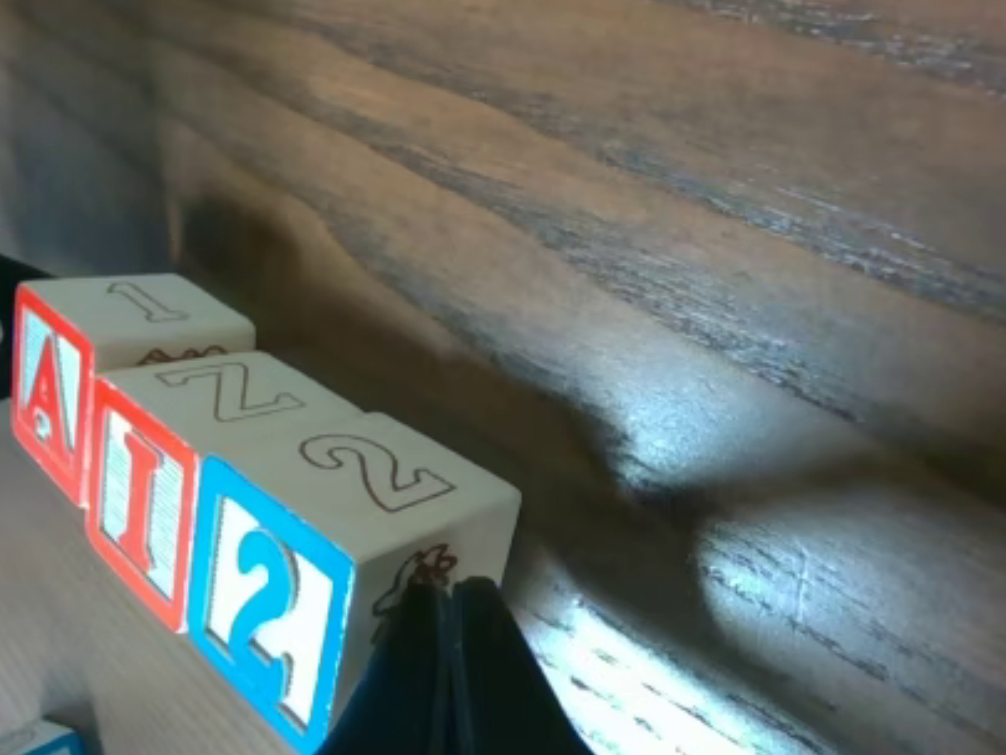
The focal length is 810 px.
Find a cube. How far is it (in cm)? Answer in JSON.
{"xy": [180, 411], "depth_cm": 11.2}
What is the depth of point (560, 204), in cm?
9.9
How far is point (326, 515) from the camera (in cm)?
9.2
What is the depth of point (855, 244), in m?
0.08
